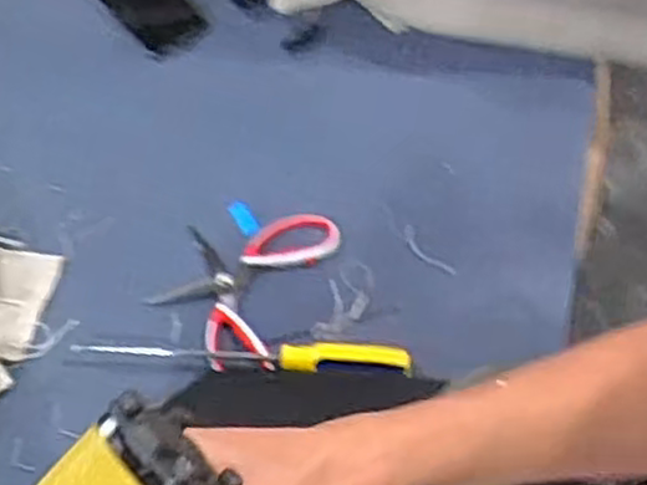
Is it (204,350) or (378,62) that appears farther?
(378,62)

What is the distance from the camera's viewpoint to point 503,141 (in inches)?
36.12

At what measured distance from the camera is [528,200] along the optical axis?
0.887 metres

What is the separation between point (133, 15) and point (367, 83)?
31.3 cm

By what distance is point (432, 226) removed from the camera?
0.867 meters

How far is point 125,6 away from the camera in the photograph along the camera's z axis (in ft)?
3.461

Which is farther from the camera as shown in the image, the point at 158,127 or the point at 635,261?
the point at 635,261

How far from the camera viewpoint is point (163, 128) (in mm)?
901

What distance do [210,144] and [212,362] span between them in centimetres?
23.6

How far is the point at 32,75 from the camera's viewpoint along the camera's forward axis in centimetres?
96.6

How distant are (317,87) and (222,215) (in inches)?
7.16

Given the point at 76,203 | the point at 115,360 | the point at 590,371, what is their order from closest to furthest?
1. the point at 590,371
2. the point at 115,360
3. the point at 76,203

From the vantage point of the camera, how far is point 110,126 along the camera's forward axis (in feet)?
2.987

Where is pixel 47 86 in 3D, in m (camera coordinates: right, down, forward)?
(-0.297, -0.168, 0.952)

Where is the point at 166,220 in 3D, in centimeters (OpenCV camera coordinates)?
(-15.5, -2.1, 86.6)

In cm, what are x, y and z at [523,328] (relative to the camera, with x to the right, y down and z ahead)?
(19.3, 8.4, 83.8)

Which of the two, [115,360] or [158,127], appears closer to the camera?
[115,360]

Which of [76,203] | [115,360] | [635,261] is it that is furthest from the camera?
[635,261]

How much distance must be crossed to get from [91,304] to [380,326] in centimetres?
27.5

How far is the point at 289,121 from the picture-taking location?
906 millimetres

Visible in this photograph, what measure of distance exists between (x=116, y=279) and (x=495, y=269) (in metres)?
0.370

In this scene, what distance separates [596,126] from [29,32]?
0.637 metres

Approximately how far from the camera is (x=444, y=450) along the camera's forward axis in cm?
36.2
